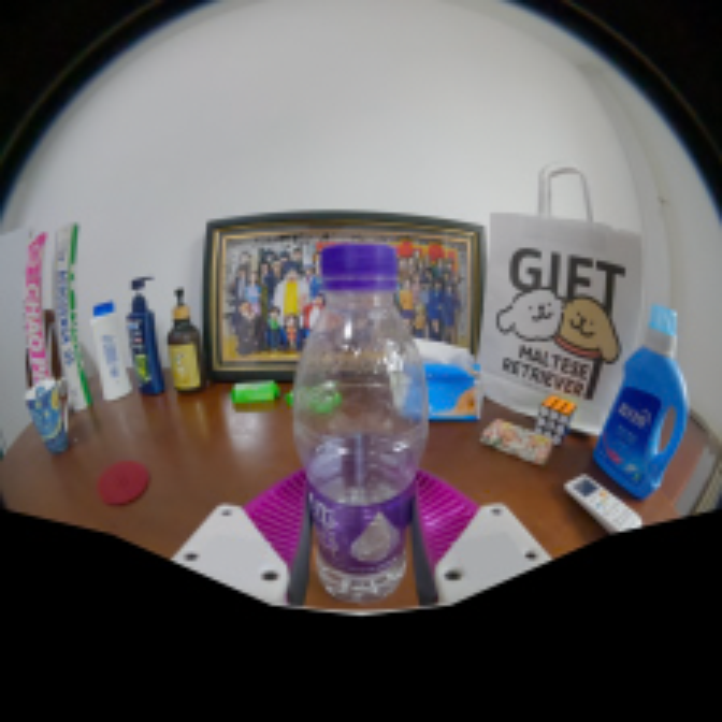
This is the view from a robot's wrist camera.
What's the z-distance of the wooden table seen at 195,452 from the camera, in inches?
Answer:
The camera is 12.4 in from the wooden table seen at 195,452.
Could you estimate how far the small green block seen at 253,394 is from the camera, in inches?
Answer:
18.4 in, roughly.
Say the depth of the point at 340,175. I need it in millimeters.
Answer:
I'd say 540 mm.
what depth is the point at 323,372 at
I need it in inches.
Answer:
3.6 in.
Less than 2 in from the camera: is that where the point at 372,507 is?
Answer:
No
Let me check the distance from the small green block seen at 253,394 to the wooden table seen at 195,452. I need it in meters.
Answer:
That's roughly 0.168 m.
